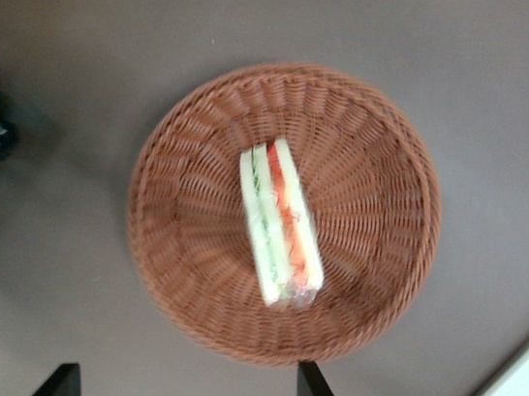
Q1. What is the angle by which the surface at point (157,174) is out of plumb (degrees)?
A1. 34°

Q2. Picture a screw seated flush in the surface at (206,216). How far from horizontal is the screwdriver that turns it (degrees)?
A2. 83°

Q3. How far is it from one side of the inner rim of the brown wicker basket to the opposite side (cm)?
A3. 27.3 cm

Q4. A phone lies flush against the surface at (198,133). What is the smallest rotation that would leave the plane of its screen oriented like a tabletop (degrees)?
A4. 47°

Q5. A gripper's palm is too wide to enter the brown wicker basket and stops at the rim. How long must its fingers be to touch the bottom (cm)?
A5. 3.7 cm

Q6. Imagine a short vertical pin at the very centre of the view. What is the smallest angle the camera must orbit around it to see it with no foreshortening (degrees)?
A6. 81°

